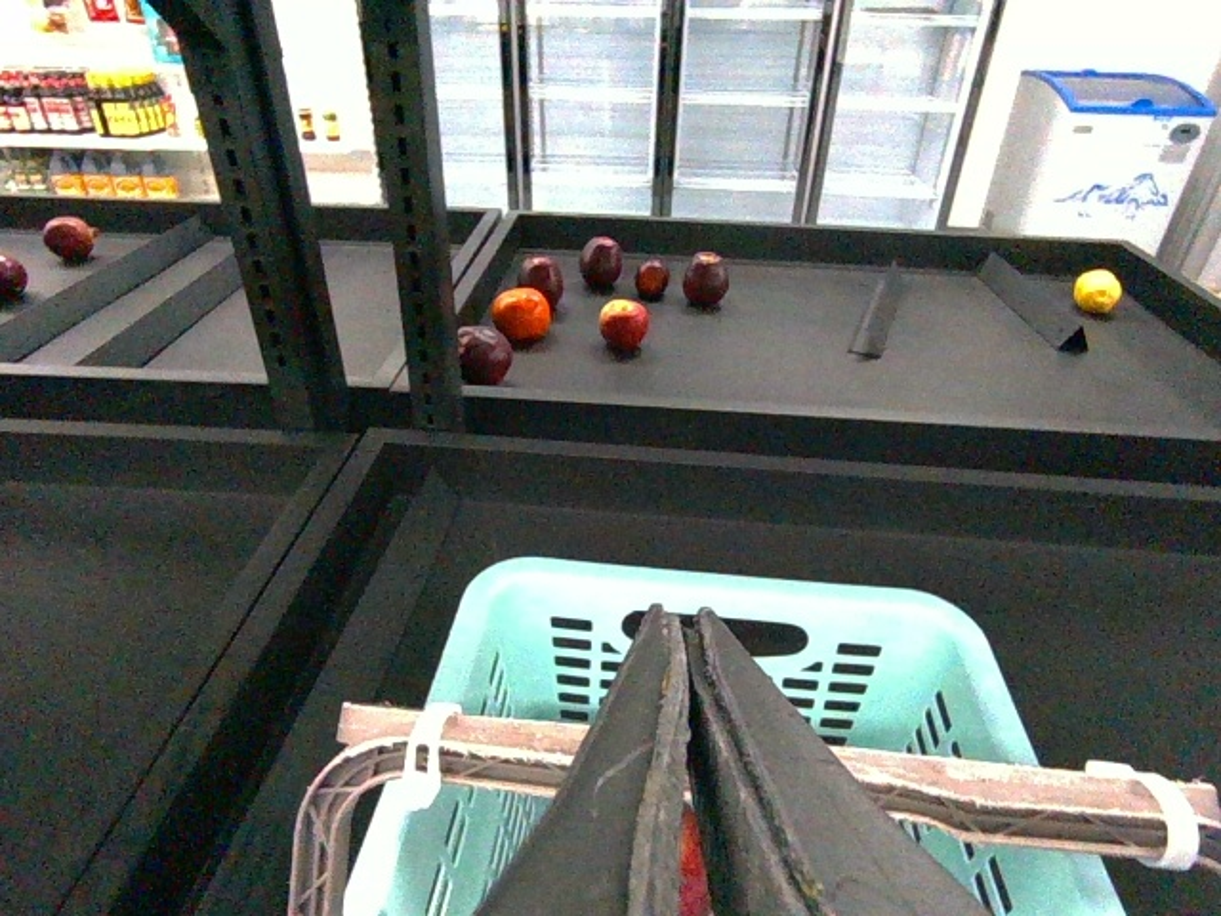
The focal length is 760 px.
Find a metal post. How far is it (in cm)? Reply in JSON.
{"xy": [395, 37], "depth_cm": 60.5}
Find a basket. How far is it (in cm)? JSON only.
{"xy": [888, 668], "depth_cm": 44.8}
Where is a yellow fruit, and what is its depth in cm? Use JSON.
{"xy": [1096, 291], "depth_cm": 127.1}
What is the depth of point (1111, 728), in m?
0.59
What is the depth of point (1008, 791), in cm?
21.3
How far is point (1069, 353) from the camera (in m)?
1.17
